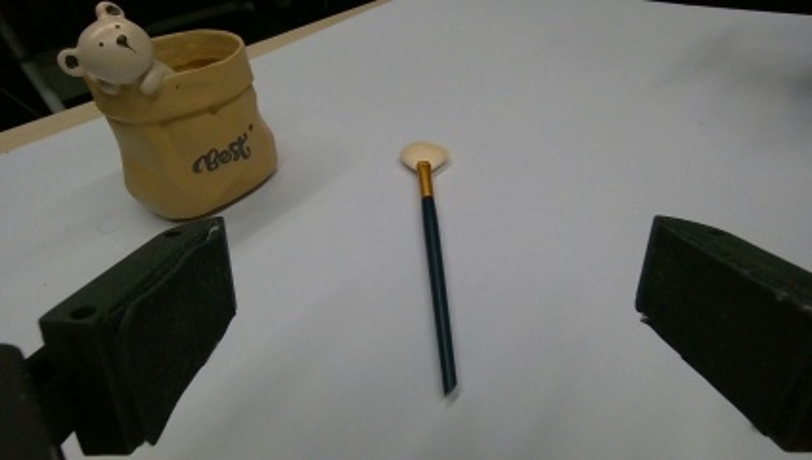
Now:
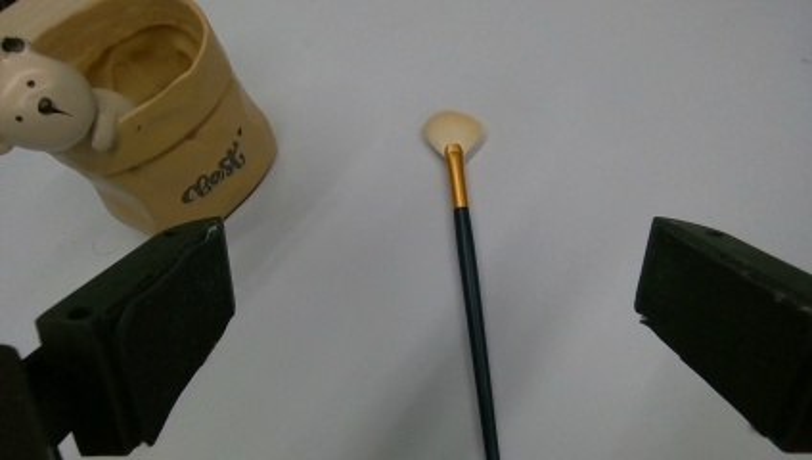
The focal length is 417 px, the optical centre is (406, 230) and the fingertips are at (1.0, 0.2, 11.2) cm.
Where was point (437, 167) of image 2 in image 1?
[410, 180]
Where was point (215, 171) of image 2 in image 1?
[225, 150]
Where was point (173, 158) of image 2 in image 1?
[195, 124]
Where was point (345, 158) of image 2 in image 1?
[332, 172]
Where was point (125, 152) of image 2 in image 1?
[162, 103]
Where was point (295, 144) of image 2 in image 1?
[293, 164]
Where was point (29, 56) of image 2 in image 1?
[121, 18]
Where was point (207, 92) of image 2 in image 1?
[233, 82]
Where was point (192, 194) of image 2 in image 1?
[202, 165]
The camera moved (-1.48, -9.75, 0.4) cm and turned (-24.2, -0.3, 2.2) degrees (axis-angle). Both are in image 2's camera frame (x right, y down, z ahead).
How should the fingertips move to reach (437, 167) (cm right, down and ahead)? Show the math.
Same point in image 1: (410, 180)
Lens distortion: small
With the camera's turn undone = (410, 180) rotated by (24.2, 0.3, -2.2) degrees = (407, -21)
Parallax in y = -21 - 167 = -188 px
Pixels from centre = -21 - 230 = -251 px
Depth = (focal length * move down - pixels from centre * move ahead) / parallax = (417 * (-9.75) - (-251) * 0.4) / (-188) = (-4065.75 - (-100.4)) / (-188) = -3965.35 / (-188) = 21.1 cm
Right of the camera = (x - centre x) * depth / focal length = (437 - 406) * 21.1 / 417 = 1.6 cm
Down from the camera = (y - centre y) * depth / focal length = (167 - 230) * 21.1 / 417 = -3.2 cm
From the fingertips = (right, down, depth) - fingertips = (1.6, -3.2, 21.1) - (1.0, 0.2, 11.2) = (0.6, -3.4, 9.9) cm
Would closing now pinch that exact spot? no
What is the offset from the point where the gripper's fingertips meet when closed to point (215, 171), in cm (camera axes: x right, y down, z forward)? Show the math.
Same point in image 1: (225, 150)
Lens distortion: small
With the camera's turn undone = (225, 150) rotated by (24.2, 0.3, -2.2) degrees = (185, -53)
Parallax in y = -53 - 171 = -224 px
Pixels from centre = -53 - 230 = -283 px
Depth = (focal length * move down - pixels from centre * move ahead) / parallax = (417 * (-9.75) - (-283) * 0.4) / (-224) = (-4065.75 - (-113.2)) / (-224) = -3952.55 / (-224) = 17.6 cm
Right of the camera = (x - centre x) * depth / focal length = (215 - 406) * 17.6 / 417 = -8.1 cm
Down from the camera = (y - centre y) * depth / focal length = (171 - 230) * 17.6 / 417 = -2.5 cm
From the fingertips = (right, down, depth) - fingertips = (-8.1, -2.5, 17.6) - (1.0, 0.2, 11.2) = (-9.1, -2.7, 6.4) cm
Would closing now pinch that exact spot? no
